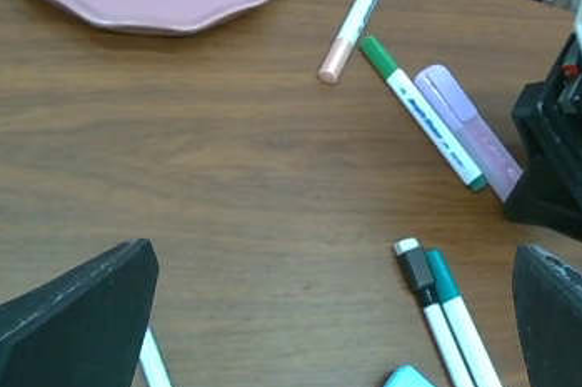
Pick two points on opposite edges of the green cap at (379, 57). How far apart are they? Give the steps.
Physical size: about 3.0 cm
Edges: (364, 38), (392, 73)
Size in pixels = sqrt((392 - 364)^2 + (73 - 38)^2) = 45 px
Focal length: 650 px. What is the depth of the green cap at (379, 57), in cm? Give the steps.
Depth = focal length * physical size / size in pixels = 650 * 3.0 / 45 = 43.3 cm
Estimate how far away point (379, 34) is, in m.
0.44
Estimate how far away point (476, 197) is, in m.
0.41
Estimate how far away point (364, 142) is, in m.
0.41
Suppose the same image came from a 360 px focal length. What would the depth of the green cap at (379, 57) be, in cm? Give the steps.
Depth = focal length * physical size / size in pixels = 360 * 3.0 / 45 = 24.0 cm
